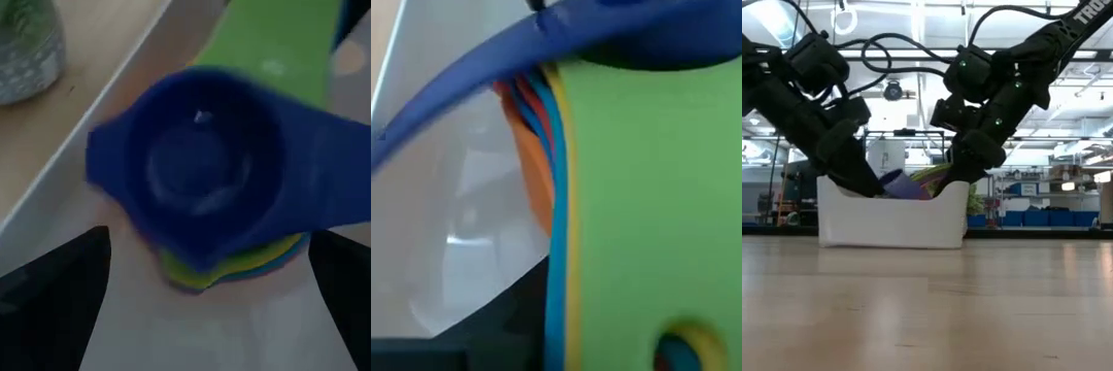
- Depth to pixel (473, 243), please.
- 17.1 cm
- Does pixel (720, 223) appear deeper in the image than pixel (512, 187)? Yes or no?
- no
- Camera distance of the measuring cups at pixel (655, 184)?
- 6.4 cm
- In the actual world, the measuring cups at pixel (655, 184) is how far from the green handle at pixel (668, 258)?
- 1.2 cm
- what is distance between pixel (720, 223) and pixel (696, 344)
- 1.9 cm
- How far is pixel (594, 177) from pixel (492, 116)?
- 13.1 cm
